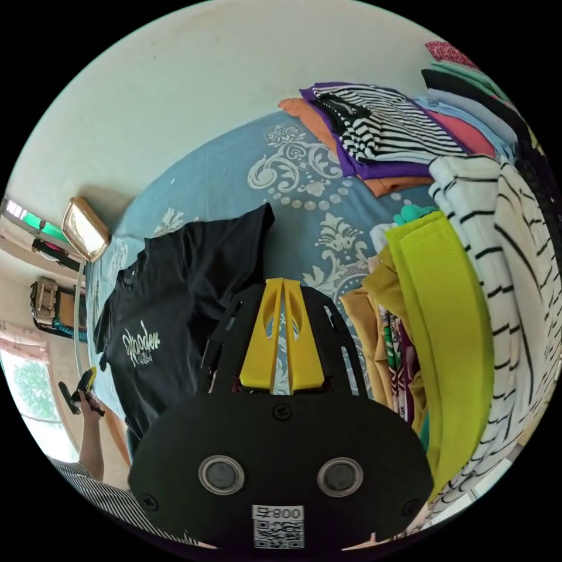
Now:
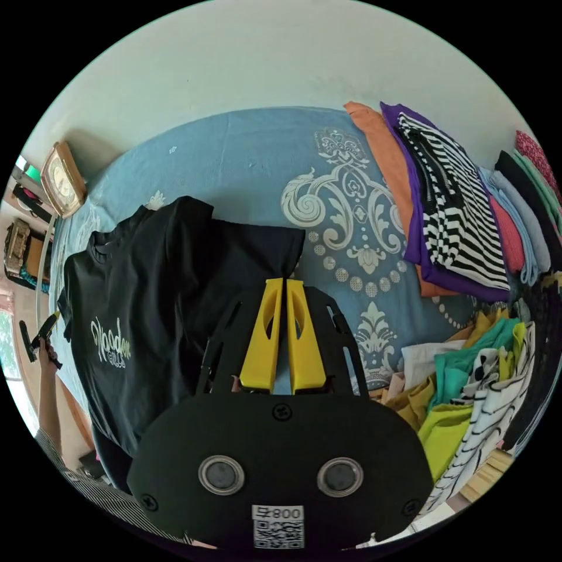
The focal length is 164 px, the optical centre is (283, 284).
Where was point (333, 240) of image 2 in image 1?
[285, 187]
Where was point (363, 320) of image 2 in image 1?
[323, 227]
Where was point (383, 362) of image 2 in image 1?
[358, 256]
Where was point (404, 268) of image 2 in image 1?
[350, 184]
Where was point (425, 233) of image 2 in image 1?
[345, 148]
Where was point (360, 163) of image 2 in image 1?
[299, 137]
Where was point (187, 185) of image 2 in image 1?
[187, 197]
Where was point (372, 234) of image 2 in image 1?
[314, 173]
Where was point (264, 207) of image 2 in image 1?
[237, 188]
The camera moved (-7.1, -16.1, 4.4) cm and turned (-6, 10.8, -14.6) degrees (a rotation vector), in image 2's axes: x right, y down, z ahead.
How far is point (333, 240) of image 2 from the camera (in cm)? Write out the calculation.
Match in image 1: (285, 187)
Lens distortion: too large to triangulate
Estimated depth ≈ 23.6 cm
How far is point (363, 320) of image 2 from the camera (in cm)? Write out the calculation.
Match in image 1: (323, 227)
Lens distortion: too large to triangulate
Estimated depth ≈ 21.8 cm
